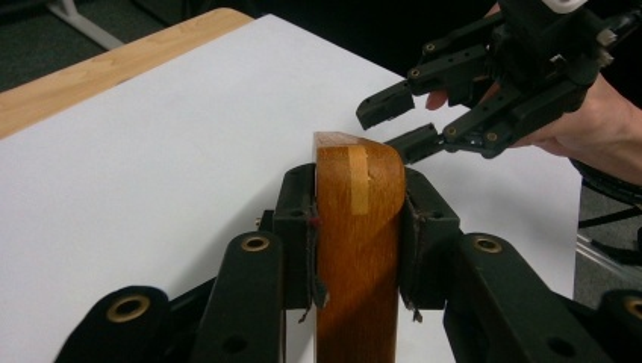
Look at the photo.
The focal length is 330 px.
1. What's the range from the camera to point [309, 174]? Give it in m.
The camera is 0.11 m from point [309, 174].
2. Which one is more distant from the lens: point [498, 217] or point [243, 80]?
The more distant is point [243, 80].
3. Say the depth of point [412, 235]. Give it in m.
0.08 m.
